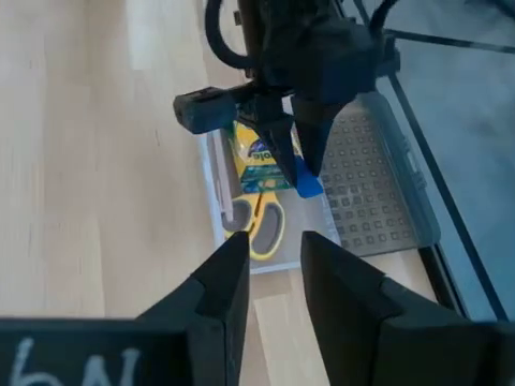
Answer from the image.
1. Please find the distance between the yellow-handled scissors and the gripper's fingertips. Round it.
28 centimetres.
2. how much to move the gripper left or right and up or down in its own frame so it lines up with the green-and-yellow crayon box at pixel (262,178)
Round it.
Right 2 centimetres, down 7 centimetres.
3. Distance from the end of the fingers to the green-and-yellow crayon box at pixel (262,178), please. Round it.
29 centimetres.
